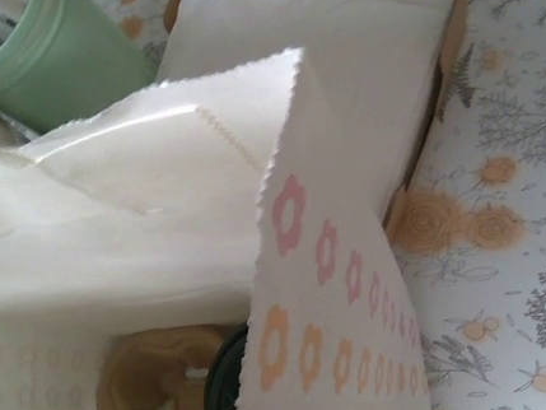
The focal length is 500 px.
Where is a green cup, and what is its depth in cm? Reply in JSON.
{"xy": [68, 61], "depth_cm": 31.4}
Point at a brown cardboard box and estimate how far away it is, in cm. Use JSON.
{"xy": [452, 26], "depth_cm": 30.5}
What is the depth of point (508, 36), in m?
0.339
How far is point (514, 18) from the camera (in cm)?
34.0
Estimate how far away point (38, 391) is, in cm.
25.8
